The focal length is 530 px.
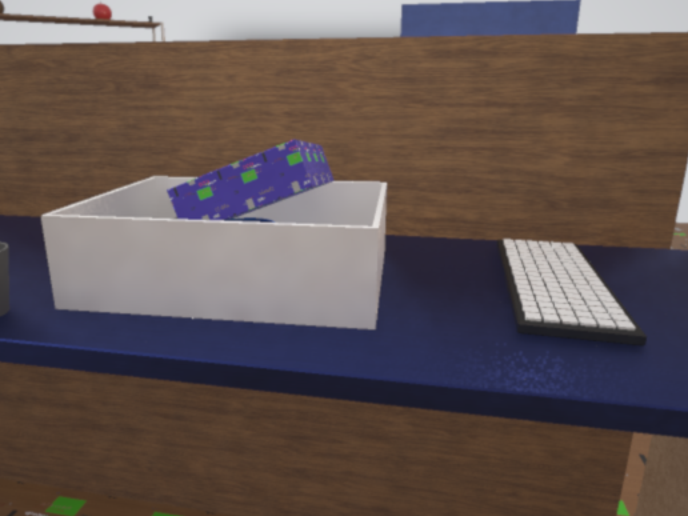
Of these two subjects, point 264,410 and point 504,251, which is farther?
point 264,410

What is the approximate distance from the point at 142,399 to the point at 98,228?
0.913 m

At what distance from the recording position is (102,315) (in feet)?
2.075

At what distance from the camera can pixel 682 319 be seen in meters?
0.653

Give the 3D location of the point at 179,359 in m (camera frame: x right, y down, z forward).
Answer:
(-0.170, 0.104, 0.537)

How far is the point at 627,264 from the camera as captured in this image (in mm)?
853

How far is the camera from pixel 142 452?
144.0 centimetres

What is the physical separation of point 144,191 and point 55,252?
9.87 inches

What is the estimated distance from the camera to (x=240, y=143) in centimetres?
113.7

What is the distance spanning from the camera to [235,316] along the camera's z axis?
2.048 feet

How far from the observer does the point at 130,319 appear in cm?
62.3

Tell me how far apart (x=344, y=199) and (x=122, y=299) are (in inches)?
15.22

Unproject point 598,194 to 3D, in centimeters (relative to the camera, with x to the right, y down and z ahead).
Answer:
(49.8, -12.6, 105.8)

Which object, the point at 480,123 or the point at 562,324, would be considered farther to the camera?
the point at 480,123

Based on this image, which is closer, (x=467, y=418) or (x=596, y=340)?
(x=596, y=340)

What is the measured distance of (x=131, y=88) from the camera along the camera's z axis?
44.79 inches

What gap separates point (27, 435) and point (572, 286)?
152.0 centimetres
